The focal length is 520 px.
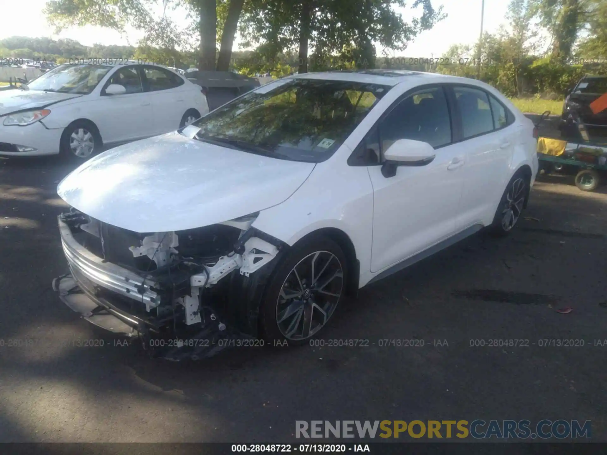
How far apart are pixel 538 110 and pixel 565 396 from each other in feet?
63.0

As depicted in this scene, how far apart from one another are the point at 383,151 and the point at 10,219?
4.25 meters

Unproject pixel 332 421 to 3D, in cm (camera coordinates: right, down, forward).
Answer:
(16, 108, 288)

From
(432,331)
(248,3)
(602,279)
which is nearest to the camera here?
(432,331)

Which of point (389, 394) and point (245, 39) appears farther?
point (245, 39)

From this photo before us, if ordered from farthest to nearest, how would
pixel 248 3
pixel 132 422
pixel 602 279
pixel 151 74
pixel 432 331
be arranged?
1. pixel 248 3
2. pixel 151 74
3. pixel 602 279
4. pixel 432 331
5. pixel 132 422

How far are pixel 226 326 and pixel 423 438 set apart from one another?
1275mm

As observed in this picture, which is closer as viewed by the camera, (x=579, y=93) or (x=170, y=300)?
(x=170, y=300)

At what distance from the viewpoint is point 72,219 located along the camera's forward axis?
11.7ft

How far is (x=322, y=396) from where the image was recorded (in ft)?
10.1

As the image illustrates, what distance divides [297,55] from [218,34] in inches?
190

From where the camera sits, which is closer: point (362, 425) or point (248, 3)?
point (362, 425)

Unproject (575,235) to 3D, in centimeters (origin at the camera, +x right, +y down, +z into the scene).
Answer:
(318, 10, 604)

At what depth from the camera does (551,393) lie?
320 cm

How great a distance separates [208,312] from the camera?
303 centimetres

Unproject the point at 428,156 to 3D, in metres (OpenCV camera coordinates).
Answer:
(0.86, -0.49, 3.57)

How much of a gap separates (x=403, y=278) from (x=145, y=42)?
2093 centimetres

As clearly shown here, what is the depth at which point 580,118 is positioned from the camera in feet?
33.1

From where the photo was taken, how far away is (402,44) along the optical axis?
18.1 m

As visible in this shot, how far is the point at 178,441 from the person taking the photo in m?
2.67

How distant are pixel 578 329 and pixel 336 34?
13.8m

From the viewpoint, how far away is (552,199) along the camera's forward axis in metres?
7.57

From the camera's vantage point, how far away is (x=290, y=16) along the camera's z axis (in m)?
15.3
